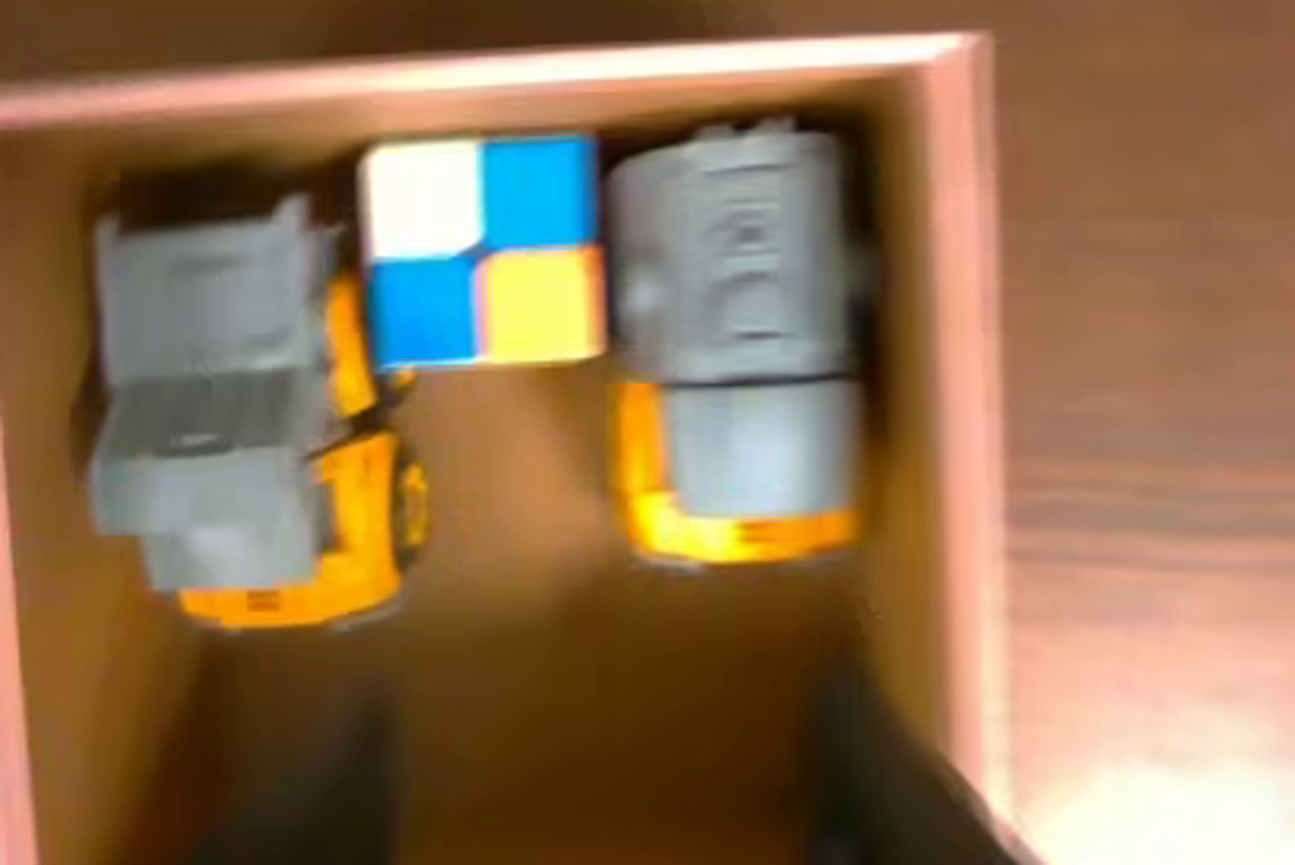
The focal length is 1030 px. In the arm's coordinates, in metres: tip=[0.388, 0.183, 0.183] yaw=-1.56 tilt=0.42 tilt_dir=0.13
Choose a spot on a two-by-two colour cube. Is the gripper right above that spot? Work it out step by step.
Two-by-two colour cube: pixel (482, 204)
Going straight down, the gripper lands at: (607, 461)
Error right in the image ≈ -0.027 m
Error up in the image ≈ 0.065 m
Image right, in the arm's axes = (cos(yaw), sin(yaw)) = (cos(-1.56), sin(-1.56)) = (0.011, -1.000)
Image up, in the arm's axes = (-sin(yaw), cos(yaw)) = (1.000, 0.011)
Move = error right × image right + error up × image up = -0.027 × (0.011, -1.000) + 0.065 × (1.000, 0.011) = (0.065, 0.028) m
Target = tip + move = (0.388, 0.183) + (0.065, 0.028) = (0.453, 0.211) m
Distance to move = √(0.065² + 0.028²) = 0.071 m
Lined up (within 0.02 m)? 0.071 ≥ 0.02, so no
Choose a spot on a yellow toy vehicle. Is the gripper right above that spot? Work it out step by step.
Yellow toy vehicle: pixel (264, 483)
Going straight down, the gripper lands at: (607, 461)
Error right in the image ≈ -0.070 m
Error up in the image ≈ 0.005 m, ignoring height (the point only appears below the landing spot because of the viewpoint)
Image right, in the arm's axes = (cos(yaw), sin(yaw)) = (cos(-1.56), sin(-1.56)) = (0.011, -1.000)
Image up, in the arm's axes = (-sin(yaw), cos(yaw)) = (1.000, 0.011)
Move = error right × image right + error up × image up = -0.070 × (0.011, -1.000) + 0.005 × (1.000, 0.011) = (0.004, 0.070) m
Target = tip + move = (0.388, 0.183) + (0.004, 0.070) = (0.392, 0.253) m
Distance to move = √(0.004² + 0.070²) = 0.070 m
Lined up (within 0.02 m)? 0.070 ≥ 0.02, so no
